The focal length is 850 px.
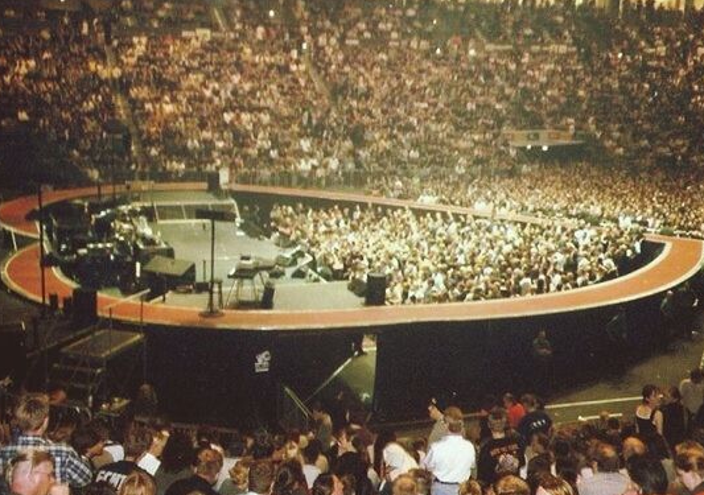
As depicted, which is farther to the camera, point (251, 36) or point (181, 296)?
point (251, 36)

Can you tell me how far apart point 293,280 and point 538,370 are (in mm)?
4807

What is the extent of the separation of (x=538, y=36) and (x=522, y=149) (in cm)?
784

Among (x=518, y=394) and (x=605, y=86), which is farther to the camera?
(x=605, y=86)

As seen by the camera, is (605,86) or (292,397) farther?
(605,86)

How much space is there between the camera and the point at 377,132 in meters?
27.3

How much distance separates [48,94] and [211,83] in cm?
580

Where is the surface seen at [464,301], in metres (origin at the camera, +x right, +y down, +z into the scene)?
(1.68, 0.81, 12.67)

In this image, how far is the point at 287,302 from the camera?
13.1 meters

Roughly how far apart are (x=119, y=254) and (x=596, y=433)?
885 centimetres

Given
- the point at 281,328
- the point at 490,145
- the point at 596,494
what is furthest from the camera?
the point at 490,145

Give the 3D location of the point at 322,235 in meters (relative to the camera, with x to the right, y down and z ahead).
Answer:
(-0.59, -0.24, 17.27)

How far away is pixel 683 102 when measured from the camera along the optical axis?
33520mm

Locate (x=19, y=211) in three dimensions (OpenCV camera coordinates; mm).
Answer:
(-6675, -716, 17086)

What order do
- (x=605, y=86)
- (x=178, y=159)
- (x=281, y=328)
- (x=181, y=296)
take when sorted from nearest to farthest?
(x=281, y=328) < (x=181, y=296) < (x=178, y=159) < (x=605, y=86)

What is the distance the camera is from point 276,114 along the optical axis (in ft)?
86.2

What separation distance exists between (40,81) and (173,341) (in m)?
14.6

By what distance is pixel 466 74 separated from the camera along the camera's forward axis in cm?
3249

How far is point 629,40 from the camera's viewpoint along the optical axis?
3643 cm

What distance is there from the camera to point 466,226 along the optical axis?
1870 centimetres

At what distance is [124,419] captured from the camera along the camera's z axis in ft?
25.4

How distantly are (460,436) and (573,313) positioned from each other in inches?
263

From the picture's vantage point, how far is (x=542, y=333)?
1170 centimetres
